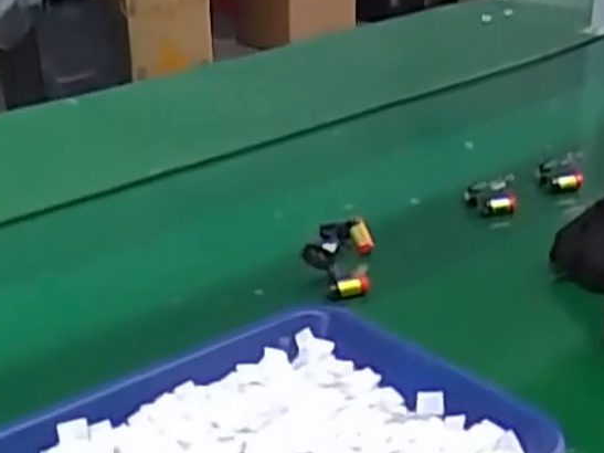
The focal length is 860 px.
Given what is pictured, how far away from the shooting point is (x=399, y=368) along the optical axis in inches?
24.46

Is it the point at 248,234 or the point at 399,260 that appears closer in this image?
the point at 399,260

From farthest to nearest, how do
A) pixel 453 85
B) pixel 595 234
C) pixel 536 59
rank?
pixel 536 59, pixel 453 85, pixel 595 234

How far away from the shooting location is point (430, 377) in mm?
604

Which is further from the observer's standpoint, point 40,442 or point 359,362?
point 359,362

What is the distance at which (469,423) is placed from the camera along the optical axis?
0.581 meters

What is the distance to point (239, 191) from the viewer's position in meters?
1.174

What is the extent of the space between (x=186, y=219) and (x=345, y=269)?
36.0 cm

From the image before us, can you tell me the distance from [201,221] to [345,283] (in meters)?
0.380

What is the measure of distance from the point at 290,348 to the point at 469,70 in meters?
0.966

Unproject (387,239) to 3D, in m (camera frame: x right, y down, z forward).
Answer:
(0.085, 0.013, 0.880)

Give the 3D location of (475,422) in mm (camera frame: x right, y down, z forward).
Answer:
(113, 129, 579)

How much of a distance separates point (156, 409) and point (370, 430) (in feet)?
0.486

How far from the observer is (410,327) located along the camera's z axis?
78.2 cm

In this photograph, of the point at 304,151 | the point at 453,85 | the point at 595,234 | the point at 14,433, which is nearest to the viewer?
the point at 14,433

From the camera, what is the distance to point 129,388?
0.604 meters

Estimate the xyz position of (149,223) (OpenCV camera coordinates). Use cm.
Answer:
(-19.2, -0.3, 107.6)

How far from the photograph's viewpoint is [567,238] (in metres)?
0.807

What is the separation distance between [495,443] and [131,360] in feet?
1.221

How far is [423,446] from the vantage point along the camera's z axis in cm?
55.9

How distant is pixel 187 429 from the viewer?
0.580 metres

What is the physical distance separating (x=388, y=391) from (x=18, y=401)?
0.322 m

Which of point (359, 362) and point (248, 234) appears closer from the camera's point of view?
point (359, 362)
